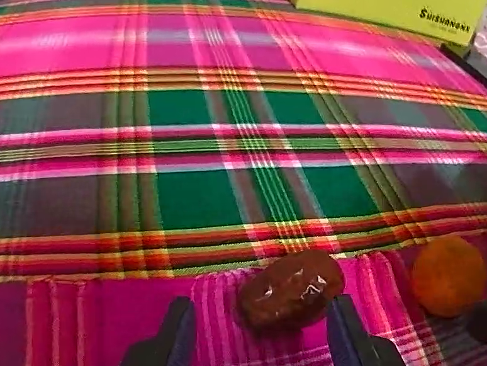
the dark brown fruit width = 2.6 cm
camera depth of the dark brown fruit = 13.3 cm
